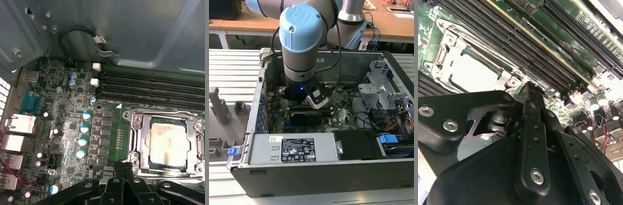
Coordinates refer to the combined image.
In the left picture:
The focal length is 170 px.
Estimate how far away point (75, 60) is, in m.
0.213
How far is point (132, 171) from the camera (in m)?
0.136
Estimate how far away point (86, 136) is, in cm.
18.7
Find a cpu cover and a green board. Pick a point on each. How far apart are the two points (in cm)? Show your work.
Cpu cover: at (198, 147), depth ≈ 18.5 cm
Green board: at (74, 106), depth ≈ 19.6 cm
Offset across the image ≈ 14.6 cm
Depth offset = 19.6 − 18.5 = 1.1 cm
Total distance = √(offset across the image² + depth offset²) = √(14.6² + 1.1²) = 14.6 cm
